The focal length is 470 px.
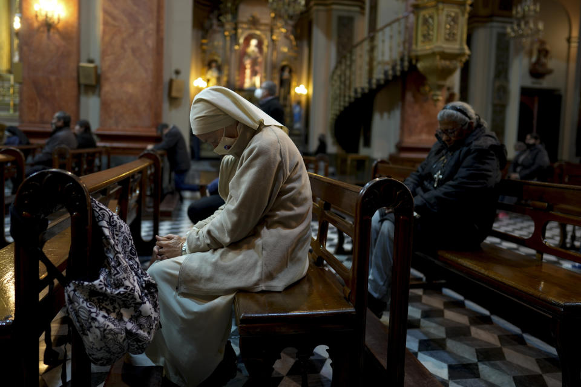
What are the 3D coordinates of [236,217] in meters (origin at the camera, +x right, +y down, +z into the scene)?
(-0.22, 0.10, 1.87)

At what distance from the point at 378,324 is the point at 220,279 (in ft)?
3.34

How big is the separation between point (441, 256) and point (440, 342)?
20.4 inches

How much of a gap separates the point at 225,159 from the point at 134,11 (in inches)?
274

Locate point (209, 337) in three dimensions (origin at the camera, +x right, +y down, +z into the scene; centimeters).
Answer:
(-34, 59, 193)

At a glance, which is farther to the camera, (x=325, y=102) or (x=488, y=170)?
(x=325, y=102)

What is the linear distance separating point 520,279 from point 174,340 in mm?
1686

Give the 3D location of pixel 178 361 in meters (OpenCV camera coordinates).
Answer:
(-0.48, 0.72, 1.98)

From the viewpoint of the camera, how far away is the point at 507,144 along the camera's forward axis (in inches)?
527

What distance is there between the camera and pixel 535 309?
216 cm

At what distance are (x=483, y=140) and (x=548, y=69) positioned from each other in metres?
14.4

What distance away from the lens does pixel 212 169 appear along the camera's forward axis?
13523mm

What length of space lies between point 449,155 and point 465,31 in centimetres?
634

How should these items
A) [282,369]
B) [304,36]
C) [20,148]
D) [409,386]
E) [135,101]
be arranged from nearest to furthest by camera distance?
[409,386], [282,369], [20,148], [135,101], [304,36]

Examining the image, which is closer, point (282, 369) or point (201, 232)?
point (201, 232)

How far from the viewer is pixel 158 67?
27.5ft

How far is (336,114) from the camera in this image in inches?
472

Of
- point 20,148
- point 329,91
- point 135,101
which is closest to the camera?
point 20,148

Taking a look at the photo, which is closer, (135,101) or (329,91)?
(135,101)

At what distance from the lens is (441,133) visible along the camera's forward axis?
129 inches

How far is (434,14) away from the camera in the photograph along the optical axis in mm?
8469

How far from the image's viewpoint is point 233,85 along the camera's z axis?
56.3 ft

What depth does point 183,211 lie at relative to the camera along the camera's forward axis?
7293 mm
